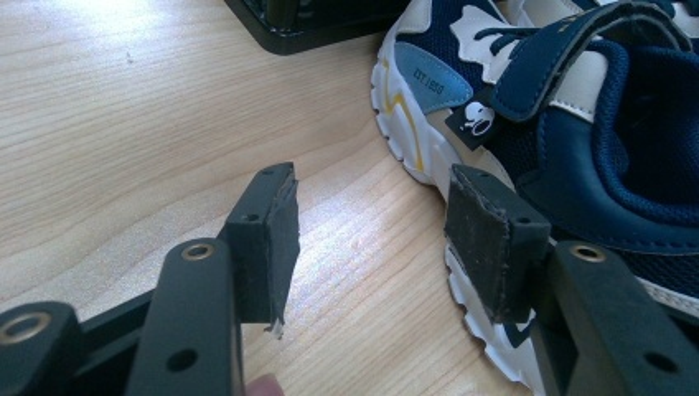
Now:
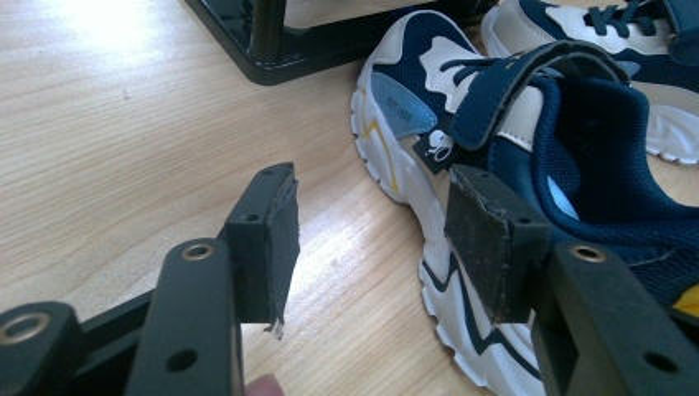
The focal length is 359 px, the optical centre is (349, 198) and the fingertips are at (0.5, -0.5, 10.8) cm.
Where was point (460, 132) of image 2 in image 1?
[504, 103]
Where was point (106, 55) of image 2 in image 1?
[108, 14]
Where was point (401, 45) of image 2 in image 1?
[429, 13]
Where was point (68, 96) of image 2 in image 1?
[66, 57]
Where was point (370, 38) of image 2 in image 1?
[391, 9]
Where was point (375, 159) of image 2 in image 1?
[398, 136]
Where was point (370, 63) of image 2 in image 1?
[392, 34]
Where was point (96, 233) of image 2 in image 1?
[97, 206]
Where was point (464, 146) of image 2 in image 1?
[509, 117]
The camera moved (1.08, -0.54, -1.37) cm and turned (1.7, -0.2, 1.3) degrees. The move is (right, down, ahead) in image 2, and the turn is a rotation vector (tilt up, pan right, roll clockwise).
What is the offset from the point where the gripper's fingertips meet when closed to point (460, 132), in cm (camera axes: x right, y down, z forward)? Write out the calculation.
Same point in image 1: (504, 103)
Lens distortion: small
Corrected for the turn = (504, 103) rotated by (-1.7, 0.2, -1.3) degrees = (502, 111)
Shift in x = 502 - 460 = 42 px
Pixels from centre = 502 - 349 = 153 px
Depth = (focal length * move right - pixels from centre * move ahead) / shift = (359 * 1.08 - 153 * (-1.37)) / 42 = (387.72 - (-209.61)) / 42 = 597.33 / 42 = 14.2 cm
Right of the camera = (x - centre x) * depth / focal length = (460 - 349) * 14.2 / 359 = 4.4 cm
Down from the camera = (y - centre y) * depth / focal length = (132 - 198) * 14.2 / 359 = -2.6 cm
From the fingertips = (right, down, depth) - fingertips = (4.4, -2.6, 14.2) - (0.5, -0.5, 10.8) = (3.9, -2.1, 3.4) cm
Between the fingers? no
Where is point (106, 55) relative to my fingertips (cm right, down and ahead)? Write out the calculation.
Same point in image 1: (108, 14)
Lens distortion: small
Corrected for the turn = (108, 14) rotated by (-1.7, 0.2, -1.3) degrees = (109, 33)
Shift in y = 33 - 55 = -22 px
Pixels from centre = 33 - 198 = -165 px
Depth = (focal length * move down - pixels from centre * move ahead) / shift = (359 * (-0.54) - (-165) * (-1.37)) / (-22) = (-193.86 - 226.05) / (-22) = -419.91 / (-22) = 19.1 cm
Right of the camera ≈ -13.1 cm
Down from the camera ≈ -7.7 cm
From the fingertips = (right, down, depth) - fingertips = (-13.1, -7.7, 19.1) - (0.5, -0.5, 10.8) = (-13.6, -7.2, 8.3) cm
Between the fingers? no
